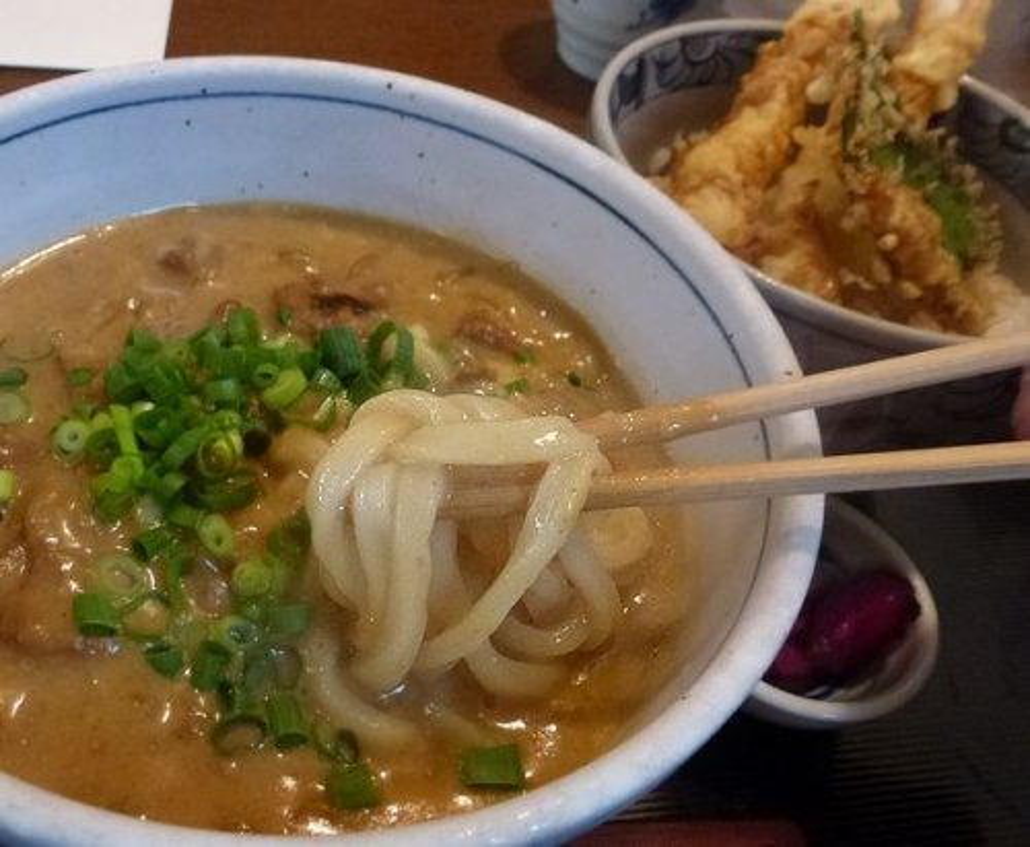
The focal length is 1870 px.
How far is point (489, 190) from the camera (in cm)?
48.1
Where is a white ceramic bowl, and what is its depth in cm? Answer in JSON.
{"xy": [903, 660], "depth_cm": 46.7}
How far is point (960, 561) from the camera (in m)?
0.529
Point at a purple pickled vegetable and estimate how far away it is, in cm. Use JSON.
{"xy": [845, 631], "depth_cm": 46.2}
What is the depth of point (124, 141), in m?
0.470
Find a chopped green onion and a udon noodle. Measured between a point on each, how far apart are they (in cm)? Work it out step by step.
Chopped green onion: pixel (493, 767), depth ≈ 39.4 cm
Udon noodle: pixel (431, 567), depth ≈ 40.1 cm
Gap in the image plane ≈ 4.4 cm
Depth gap = 40.1 - 39.4 = 0.7 cm
Total distance = √(gap in the image plane² + depth gap²) = √(4.4² + 0.7²) = 4.5 cm
